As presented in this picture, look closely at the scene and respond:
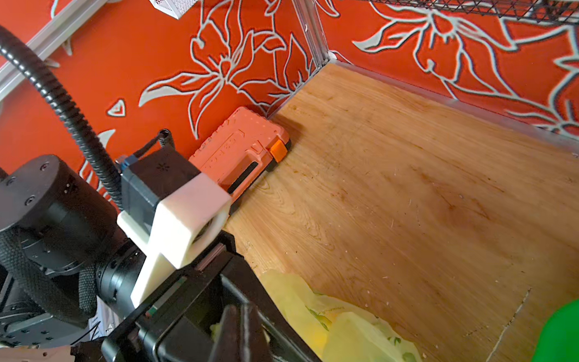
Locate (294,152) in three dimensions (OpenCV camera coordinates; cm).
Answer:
(0.4, -6.3, 63.7)

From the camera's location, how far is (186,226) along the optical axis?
12.5 centimetres

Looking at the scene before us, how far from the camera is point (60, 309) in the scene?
0.166 meters

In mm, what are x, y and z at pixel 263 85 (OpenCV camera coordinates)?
(-75, -242, 735)

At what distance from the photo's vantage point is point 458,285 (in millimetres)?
418

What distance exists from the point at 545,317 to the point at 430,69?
1.282 ft

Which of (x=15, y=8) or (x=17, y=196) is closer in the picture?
(x=17, y=196)

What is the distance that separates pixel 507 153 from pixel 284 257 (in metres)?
0.378

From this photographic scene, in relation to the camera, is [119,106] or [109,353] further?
[119,106]

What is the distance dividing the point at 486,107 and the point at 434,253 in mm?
272

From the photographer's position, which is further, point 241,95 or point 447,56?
point 241,95

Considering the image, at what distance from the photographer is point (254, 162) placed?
2.026 feet

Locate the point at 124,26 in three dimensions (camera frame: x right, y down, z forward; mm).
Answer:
(-316, -276, 467)

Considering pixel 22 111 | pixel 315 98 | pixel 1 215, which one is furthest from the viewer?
pixel 315 98

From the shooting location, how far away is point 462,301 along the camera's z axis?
40.8 centimetres

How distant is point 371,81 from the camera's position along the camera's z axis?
0.657m

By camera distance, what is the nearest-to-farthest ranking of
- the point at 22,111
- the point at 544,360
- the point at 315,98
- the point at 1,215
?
the point at 1,215 < the point at 544,360 < the point at 22,111 < the point at 315,98

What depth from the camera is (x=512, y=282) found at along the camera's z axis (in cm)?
40.3

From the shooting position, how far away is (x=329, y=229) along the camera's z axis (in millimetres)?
518

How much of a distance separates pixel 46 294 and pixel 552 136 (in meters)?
0.637

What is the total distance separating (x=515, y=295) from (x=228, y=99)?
2.000ft

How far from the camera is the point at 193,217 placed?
12.8cm

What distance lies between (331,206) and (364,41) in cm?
36.2
